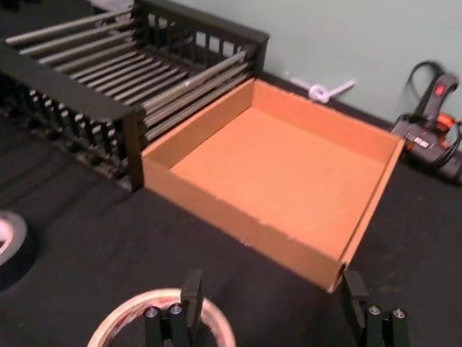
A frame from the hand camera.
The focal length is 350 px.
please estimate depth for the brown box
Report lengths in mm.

About 368 millimetres.

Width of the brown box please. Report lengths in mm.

Somewhere near 200 millimetres.

